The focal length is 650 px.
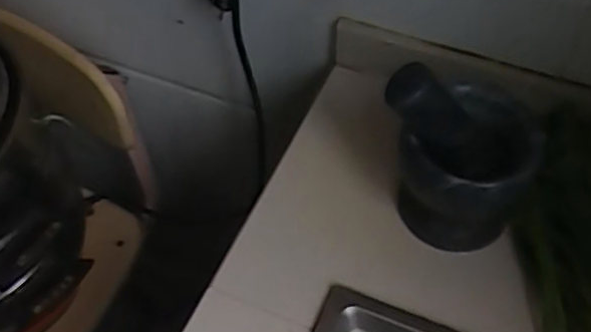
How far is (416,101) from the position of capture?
0.47 m

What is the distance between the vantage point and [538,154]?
504 mm

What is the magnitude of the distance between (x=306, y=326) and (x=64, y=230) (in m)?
0.29

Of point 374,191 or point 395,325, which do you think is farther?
point 374,191

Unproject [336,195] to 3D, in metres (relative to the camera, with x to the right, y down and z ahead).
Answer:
(0.039, 0.027, 0.611)

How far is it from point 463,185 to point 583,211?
14.7 centimetres

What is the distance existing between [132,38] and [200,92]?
0.11m

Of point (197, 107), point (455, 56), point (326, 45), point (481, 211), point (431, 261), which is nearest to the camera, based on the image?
point (481, 211)

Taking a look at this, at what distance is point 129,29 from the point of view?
0.84 metres

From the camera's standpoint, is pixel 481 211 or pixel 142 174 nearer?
pixel 481 211

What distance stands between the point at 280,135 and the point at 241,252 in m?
0.30

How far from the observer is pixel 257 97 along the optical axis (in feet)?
2.69

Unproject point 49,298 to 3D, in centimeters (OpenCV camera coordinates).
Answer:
(-26.7, 14.4, 71.1)

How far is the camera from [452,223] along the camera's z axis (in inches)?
21.61

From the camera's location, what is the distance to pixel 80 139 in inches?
32.96

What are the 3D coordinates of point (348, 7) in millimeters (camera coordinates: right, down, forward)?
(54, -161, 660)

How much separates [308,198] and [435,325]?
164 millimetres

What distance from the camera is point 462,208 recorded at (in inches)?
20.36

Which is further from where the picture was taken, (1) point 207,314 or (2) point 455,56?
(2) point 455,56

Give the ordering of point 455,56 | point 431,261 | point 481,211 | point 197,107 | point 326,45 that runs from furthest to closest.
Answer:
point 197,107 > point 326,45 > point 455,56 > point 431,261 > point 481,211

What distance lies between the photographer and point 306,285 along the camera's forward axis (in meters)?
0.56

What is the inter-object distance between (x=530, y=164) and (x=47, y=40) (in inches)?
21.79

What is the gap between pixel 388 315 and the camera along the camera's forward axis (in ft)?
1.77
